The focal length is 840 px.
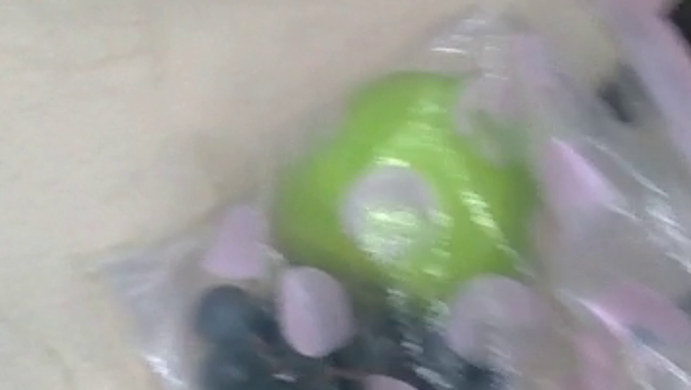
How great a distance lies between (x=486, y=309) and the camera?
223 mm

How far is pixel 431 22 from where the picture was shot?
32.8 centimetres

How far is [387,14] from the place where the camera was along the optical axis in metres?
0.322

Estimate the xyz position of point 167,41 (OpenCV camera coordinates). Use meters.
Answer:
(-0.055, -0.048, 0.292)

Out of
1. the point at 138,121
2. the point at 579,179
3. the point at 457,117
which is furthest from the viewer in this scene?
the point at 138,121

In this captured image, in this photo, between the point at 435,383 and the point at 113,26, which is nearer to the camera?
the point at 435,383

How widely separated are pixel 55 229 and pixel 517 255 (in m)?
0.138

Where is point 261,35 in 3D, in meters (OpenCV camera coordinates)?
(-0.027, -0.053, 0.303)

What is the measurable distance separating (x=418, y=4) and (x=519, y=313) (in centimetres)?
15.1

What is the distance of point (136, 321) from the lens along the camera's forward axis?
0.267 metres

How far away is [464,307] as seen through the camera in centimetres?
22.5

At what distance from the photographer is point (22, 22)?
27.9cm

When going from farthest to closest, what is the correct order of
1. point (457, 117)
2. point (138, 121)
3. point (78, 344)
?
1. point (138, 121)
2. point (78, 344)
3. point (457, 117)

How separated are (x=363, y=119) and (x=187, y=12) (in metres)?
0.093

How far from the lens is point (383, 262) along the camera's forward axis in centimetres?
22.7

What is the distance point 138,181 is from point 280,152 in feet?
0.152

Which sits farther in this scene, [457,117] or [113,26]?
[113,26]

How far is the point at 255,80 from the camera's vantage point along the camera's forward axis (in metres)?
0.299

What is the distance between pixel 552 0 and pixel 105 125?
184 millimetres

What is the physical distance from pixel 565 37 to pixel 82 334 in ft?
0.714

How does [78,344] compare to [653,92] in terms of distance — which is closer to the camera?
[653,92]

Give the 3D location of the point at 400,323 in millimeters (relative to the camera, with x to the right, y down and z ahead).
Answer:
(16, 36, 233)

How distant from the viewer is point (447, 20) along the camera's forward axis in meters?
0.330
